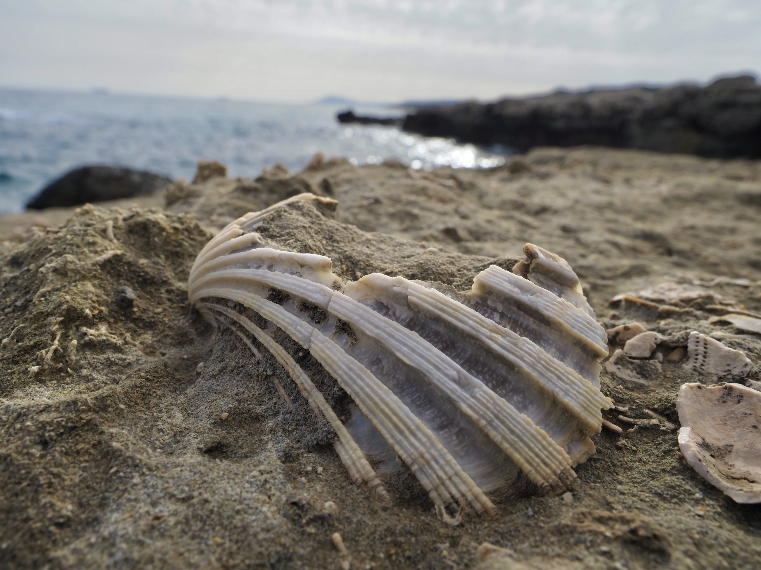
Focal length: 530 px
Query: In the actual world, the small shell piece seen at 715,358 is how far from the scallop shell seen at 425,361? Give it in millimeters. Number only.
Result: 88
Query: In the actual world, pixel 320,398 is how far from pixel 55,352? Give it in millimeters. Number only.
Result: 71
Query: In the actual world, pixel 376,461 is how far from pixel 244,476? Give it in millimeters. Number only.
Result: 28
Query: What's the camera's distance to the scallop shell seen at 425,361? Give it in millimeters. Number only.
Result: 115
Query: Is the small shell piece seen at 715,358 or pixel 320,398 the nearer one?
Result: pixel 320,398
